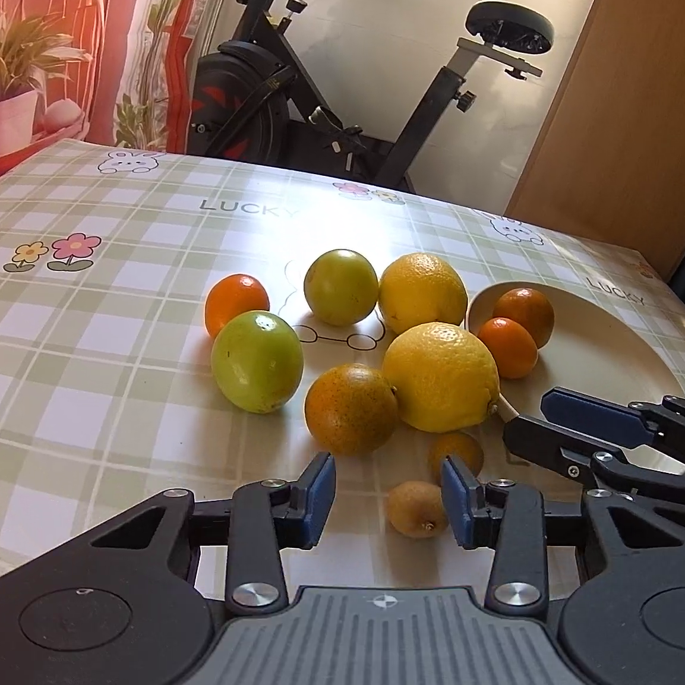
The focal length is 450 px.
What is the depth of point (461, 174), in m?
1.347
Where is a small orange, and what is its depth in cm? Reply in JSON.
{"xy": [238, 293], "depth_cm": 22.8}
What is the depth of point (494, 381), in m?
0.206
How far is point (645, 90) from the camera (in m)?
0.492
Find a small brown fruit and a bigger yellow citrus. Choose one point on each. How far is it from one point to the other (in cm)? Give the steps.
Small brown fruit: at (416, 513), depth ≈ 17.4 cm
Bigger yellow citrus: at (442, 373), depth ≈ 20.3 cm
Offset in the image plane ≈ 5.8 cm
Depth offset = 20.3 - 17.4 = 2.9 cm
Straight-line distance = sqrt(offset in the image plane^2 + depth offset^2) = sqrt(5.8^2 + 2.9^2) = 6.5 cm
